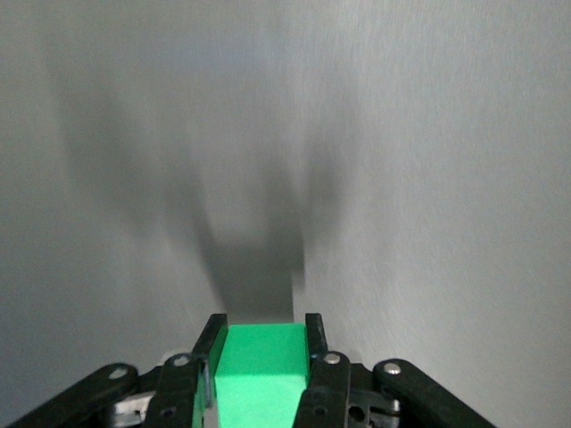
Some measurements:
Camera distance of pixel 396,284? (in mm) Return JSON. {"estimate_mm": 179}
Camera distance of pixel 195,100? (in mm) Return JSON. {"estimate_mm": 162}
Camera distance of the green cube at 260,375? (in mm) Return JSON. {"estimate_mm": 127}
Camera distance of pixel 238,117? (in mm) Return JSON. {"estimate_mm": 163}
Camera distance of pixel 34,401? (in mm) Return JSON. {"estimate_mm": 208}
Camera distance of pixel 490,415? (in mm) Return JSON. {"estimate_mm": 195}
